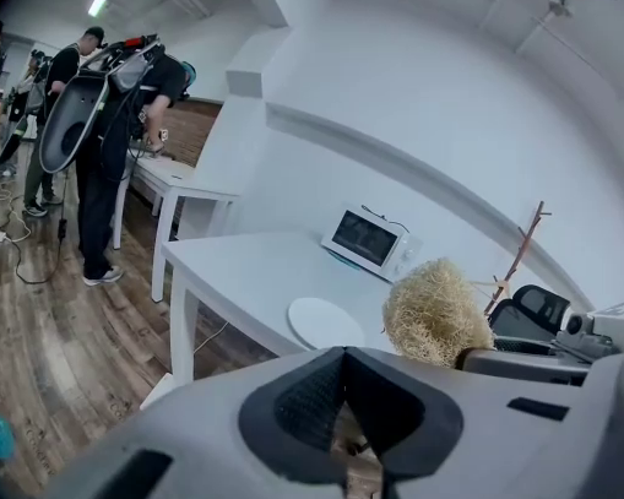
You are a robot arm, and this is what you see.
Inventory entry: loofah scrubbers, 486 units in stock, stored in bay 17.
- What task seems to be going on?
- The gripper seems to be handling a straw-coloured, fibrous scrubber near a white plate, perhaps to clean it.
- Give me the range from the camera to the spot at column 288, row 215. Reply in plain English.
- The distance between the lens and the spot at column 288, row 215 is 56.7 inches.
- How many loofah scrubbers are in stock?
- 486 units
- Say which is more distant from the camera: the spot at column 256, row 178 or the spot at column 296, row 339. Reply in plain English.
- From the camera's viewpoint, the farther of the spot at column 256, row 178 and the spot at column 296, row 339 is the spot at column 256, row 178.
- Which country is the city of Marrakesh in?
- Marrakesh is in Morocco.
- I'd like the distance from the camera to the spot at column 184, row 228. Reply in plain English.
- In this image, the depth of the spot at column 184, row 228 is roughly 64.5 inches.
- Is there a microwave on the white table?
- Yes, a white microwave is on the table.
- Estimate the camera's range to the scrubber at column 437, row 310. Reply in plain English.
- Along the camera's viewing axis, the scrubber at column 437, row 310 is 3.9 inches out.
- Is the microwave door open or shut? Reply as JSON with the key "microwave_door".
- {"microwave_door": "shut"}
